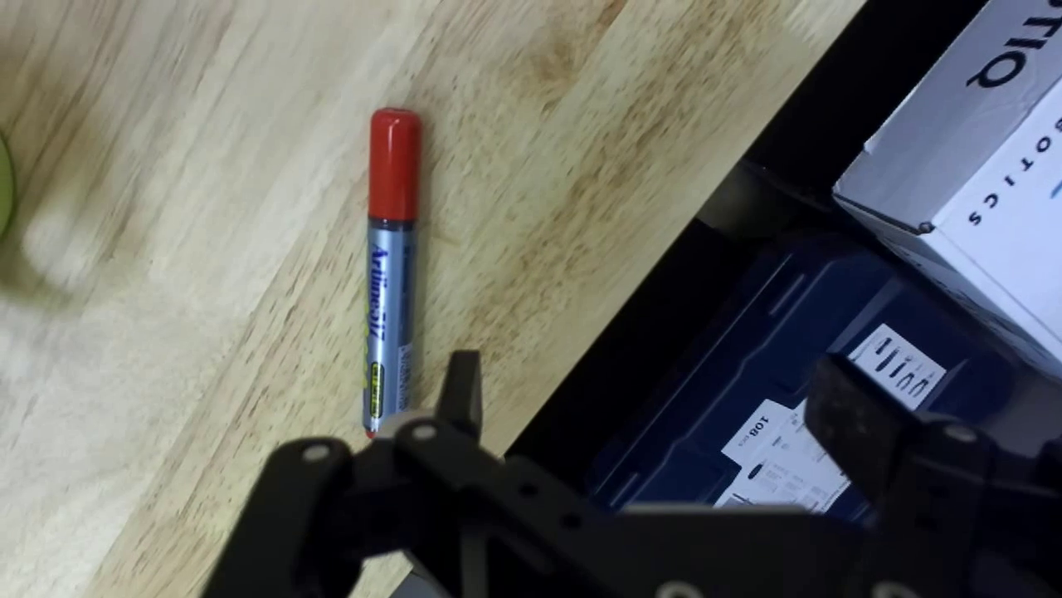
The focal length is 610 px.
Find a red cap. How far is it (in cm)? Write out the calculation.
Location: (396, 123)
Opposite edges: (392, 219), (396, 109)
Size in the image = sqrt((396 - 392)^2 + (219 - 109)^2) = 110 px
Real size: about 3.7 cm
Distance = focal length * real size / size in the image = 610 * 3.7 / 110 = 20.5 cm
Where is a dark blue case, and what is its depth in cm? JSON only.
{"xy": [820, 289], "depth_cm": 52.0}
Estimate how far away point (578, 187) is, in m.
0.23
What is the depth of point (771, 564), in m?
0.09
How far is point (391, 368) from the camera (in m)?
0.23
